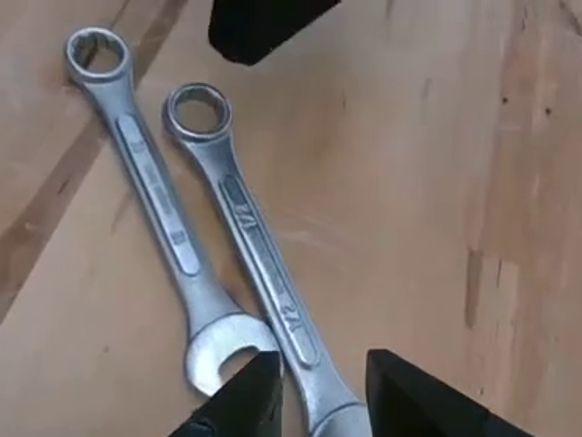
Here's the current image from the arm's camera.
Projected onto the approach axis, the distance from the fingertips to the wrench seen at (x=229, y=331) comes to 2.3 cm.
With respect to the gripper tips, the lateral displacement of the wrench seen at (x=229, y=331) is 2.2 cm left.
